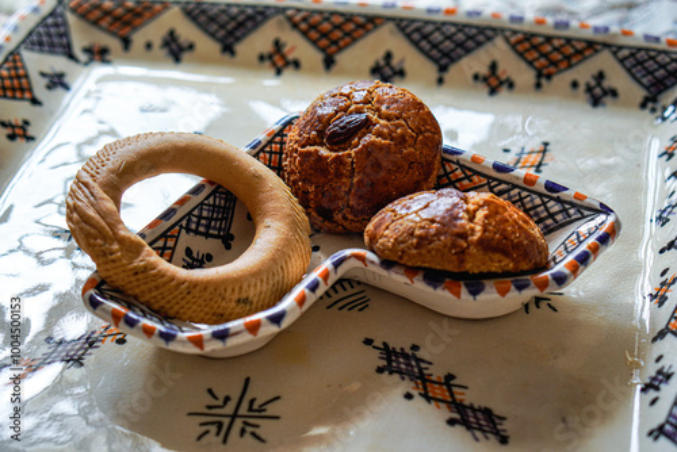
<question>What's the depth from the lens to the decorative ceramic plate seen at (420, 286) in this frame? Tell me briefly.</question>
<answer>Roughly 364 mm.</answer>
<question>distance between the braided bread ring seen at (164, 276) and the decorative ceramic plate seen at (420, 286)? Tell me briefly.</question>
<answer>The distance is about 91 mm.</answer>
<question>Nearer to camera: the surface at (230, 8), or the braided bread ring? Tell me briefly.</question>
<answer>It looks like the braided bread ring is nearer.</answer>
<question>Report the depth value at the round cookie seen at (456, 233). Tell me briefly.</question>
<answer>Approximately 359 mm.</answer>
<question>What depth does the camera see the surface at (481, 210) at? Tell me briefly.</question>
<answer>That's 368 mm.</answer>
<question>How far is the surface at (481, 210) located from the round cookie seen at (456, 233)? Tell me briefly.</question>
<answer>Roughly 16 mm in a straight line.</answer>
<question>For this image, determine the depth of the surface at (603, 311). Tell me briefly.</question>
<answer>Close to 387 mm.</answer>
